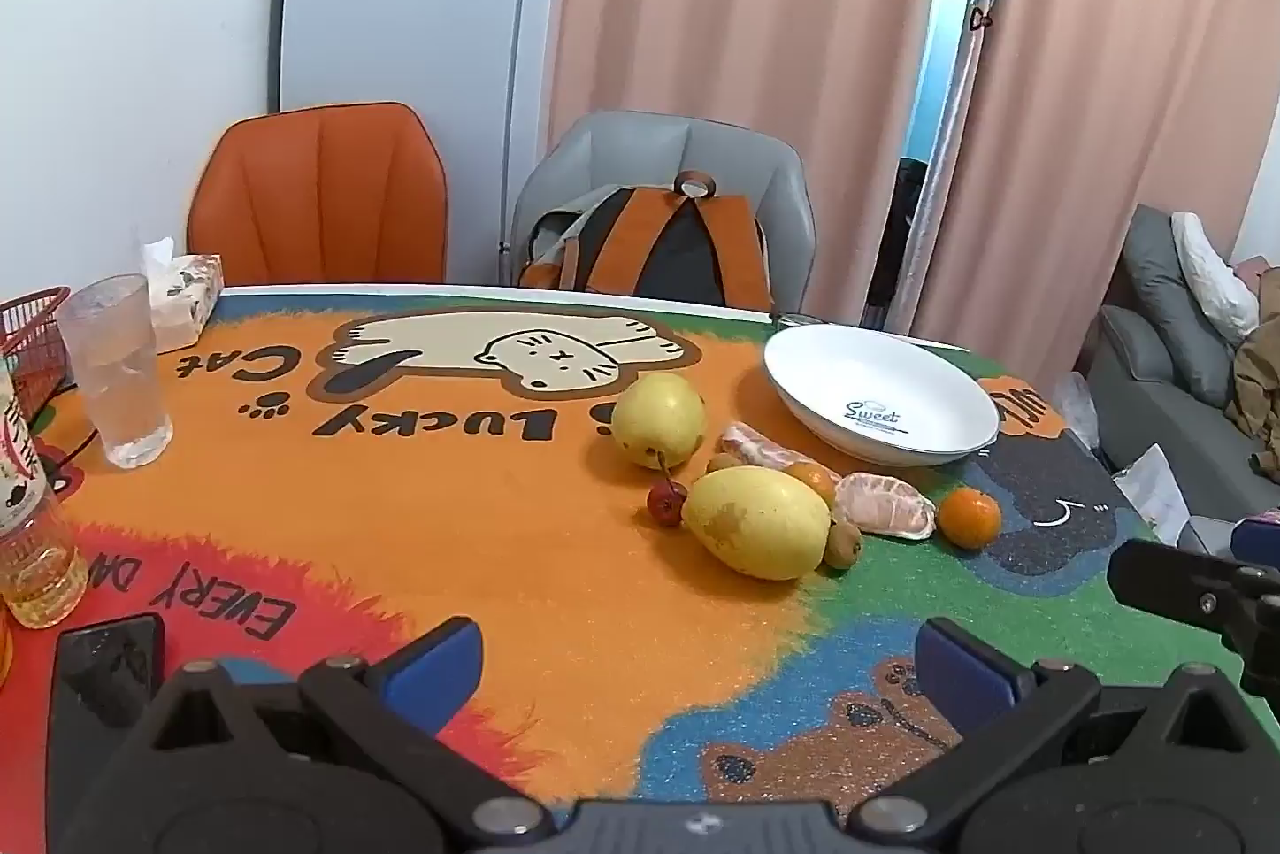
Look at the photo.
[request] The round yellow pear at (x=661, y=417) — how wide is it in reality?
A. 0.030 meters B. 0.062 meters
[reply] B.
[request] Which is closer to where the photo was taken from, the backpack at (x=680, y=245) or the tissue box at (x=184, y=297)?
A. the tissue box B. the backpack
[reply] A.
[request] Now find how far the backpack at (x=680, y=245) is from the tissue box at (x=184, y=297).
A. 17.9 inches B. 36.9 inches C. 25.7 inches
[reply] C.
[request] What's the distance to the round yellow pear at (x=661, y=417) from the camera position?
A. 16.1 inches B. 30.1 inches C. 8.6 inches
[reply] A.
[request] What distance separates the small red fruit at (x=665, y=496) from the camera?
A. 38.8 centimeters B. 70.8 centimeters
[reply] A.
